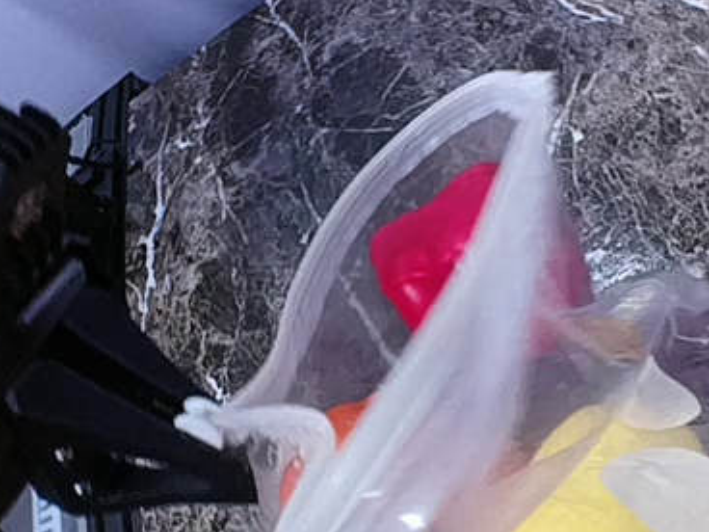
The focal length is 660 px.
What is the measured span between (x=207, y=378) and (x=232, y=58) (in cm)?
31.7

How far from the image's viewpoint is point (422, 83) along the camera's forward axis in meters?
0.447

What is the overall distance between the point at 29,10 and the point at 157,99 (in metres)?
0.180

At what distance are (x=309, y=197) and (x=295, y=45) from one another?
173 millimetres

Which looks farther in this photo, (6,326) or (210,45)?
(210,45)

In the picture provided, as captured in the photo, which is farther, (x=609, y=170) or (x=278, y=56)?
(x=278, y=56)

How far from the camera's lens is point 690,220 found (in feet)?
0.996

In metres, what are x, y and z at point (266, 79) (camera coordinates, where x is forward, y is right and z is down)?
(0.551, -0.076, -0.159)

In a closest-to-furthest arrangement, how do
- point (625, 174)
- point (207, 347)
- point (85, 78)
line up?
point (625, 174) → point (207, 347) → point (85, 78)

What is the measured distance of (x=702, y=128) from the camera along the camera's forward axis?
1.049 ft

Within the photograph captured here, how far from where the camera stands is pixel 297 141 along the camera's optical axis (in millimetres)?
490

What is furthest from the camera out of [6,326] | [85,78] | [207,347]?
[85,78]

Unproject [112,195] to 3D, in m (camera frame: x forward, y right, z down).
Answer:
(0.598, -0.230, -0.065)

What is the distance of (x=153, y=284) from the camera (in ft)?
1.668

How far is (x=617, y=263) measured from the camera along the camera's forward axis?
1.040 feet

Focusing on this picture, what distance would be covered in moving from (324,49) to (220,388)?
0.287m

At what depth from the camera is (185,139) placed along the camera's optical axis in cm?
57.5

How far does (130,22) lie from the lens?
0.657 m

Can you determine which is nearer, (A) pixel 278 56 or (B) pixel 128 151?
(A) pixel 278 56

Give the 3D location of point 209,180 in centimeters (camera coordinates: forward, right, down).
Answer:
(52.8, -11.9, -6.9)

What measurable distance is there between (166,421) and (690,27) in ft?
1.181

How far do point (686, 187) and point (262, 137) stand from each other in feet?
1.066

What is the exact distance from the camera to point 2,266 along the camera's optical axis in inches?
6.12
